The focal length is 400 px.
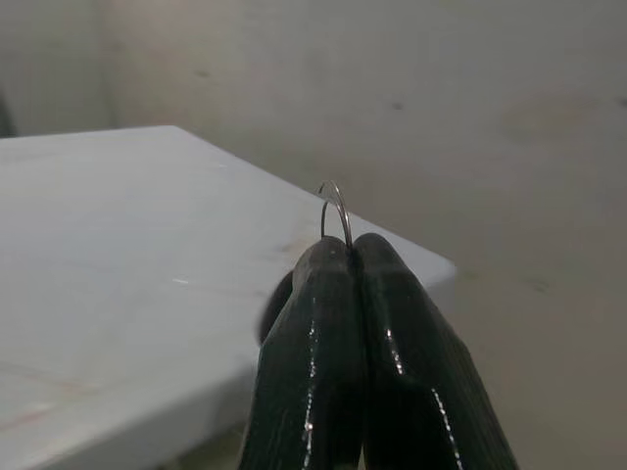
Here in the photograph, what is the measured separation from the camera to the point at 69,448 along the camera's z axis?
18.7cm

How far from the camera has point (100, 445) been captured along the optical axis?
191 mm

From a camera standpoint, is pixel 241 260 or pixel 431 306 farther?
pixel 241 260

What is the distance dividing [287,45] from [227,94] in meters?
0.19

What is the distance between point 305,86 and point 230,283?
1.799ft

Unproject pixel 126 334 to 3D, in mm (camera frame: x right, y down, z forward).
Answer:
(-121, 69, 262)

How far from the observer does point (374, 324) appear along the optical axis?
2.55 inches

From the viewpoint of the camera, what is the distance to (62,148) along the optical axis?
82.4cm

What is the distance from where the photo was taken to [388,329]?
63 mm

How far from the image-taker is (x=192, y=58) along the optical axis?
0.96 m

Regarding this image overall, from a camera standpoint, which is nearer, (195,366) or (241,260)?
(195,366)

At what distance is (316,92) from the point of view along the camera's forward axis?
75.9cm

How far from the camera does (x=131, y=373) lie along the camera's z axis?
0.755 ft

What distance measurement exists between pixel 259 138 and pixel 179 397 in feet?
2.28

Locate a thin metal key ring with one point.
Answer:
(335, 203)

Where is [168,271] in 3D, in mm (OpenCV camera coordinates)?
(-120, 35, 335)

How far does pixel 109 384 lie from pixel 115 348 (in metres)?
0.03

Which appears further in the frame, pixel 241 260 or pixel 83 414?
pixel 241 260
